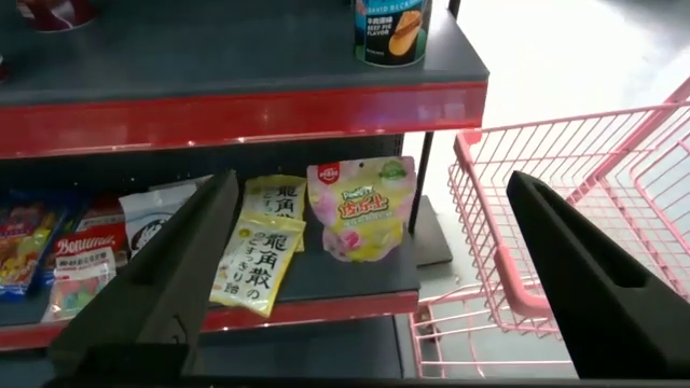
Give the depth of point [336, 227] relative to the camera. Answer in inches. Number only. 24.5
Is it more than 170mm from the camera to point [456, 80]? yep
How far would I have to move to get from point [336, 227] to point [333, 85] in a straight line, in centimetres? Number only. 36.1
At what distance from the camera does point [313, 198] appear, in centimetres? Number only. 57.9
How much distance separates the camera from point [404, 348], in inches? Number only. 40.6
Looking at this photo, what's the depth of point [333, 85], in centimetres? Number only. 29.3
